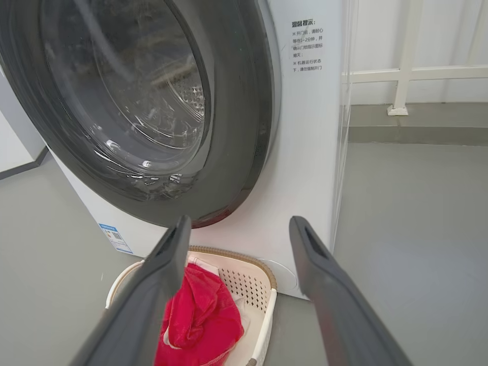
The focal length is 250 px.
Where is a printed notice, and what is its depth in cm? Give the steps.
Pixel: (307, 42)
Edges: (290, 46), (323, 46)
Size in pixels = 323 - 290 = 33 px
Physical size ~ 3.1 cm
Depth = focal length * physical size / size in pixels = 250 * 3.1 / 33 = 23.5 cm
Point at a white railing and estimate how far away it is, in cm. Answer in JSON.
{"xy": [404, 74], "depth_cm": 88.9}
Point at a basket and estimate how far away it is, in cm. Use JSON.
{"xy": [246, 275], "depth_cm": 47.3}
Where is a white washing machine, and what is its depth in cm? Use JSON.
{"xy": [122, 92], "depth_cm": 44.7}
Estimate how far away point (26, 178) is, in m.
1.33
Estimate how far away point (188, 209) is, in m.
0.41
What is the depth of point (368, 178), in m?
0.79
